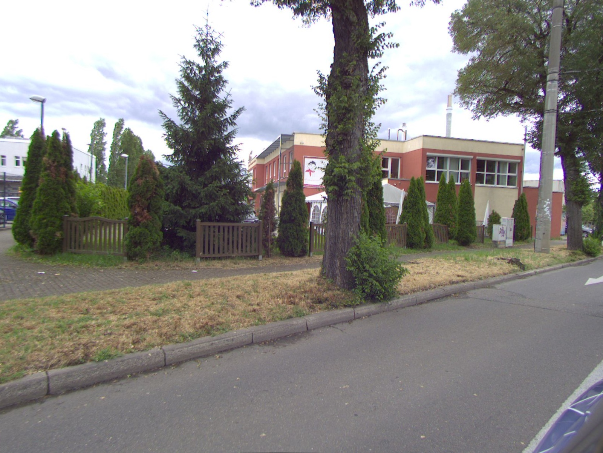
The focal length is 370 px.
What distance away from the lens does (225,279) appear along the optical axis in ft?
22.7

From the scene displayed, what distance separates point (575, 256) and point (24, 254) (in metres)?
19.9

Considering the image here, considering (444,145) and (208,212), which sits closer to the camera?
(208,212)

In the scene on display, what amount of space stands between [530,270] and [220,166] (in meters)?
9.88

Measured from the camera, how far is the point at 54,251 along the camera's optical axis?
9785mm

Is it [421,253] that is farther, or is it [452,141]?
[452,141]

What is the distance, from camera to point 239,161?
13.0 metres

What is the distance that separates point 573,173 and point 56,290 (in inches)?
850

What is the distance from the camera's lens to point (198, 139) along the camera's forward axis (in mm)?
11350

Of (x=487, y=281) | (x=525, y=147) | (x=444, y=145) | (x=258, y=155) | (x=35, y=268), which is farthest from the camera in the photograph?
(x=258, y=155)

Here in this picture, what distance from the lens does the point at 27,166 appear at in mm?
10045

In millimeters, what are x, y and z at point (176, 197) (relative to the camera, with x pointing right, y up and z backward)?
(-3783, 830, -11086)

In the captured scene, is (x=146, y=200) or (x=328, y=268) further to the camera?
(x=146, y=200)

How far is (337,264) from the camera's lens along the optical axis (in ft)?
21.7

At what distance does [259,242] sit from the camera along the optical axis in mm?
10887

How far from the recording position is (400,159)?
1156 inches

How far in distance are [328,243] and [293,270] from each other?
1.88 m

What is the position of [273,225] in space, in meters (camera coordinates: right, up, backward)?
(-0.91, 0.03, -11.71)

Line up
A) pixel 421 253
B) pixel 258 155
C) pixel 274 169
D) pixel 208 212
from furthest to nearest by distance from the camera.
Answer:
1. pixel 258 155
2. pixel 274 169
3. pixel 421 253
4. pixel 208 212

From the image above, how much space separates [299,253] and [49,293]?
7274 millimetres

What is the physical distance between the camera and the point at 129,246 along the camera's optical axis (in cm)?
911

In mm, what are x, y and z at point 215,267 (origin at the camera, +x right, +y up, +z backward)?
(-2198, -1000, -9385)

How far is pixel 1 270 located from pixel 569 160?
74.3 ft
